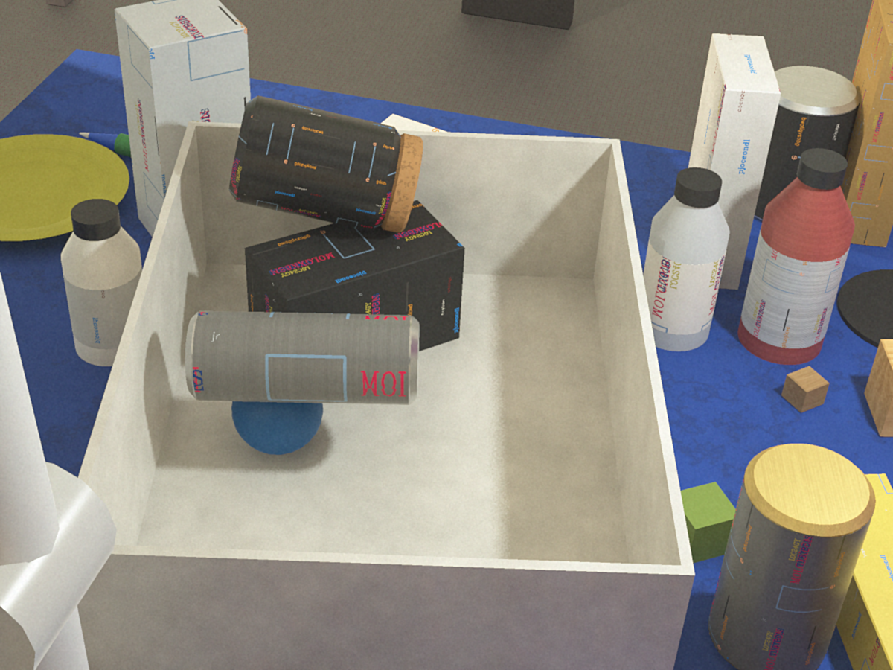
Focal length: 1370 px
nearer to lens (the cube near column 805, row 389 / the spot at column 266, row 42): cube near column 805, row 389
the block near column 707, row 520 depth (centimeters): 79.9
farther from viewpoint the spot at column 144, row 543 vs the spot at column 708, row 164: spot at column 708, row 164
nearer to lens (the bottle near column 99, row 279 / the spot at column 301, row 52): bottle near column 99, row 279
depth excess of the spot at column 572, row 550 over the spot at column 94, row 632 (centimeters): 13.6
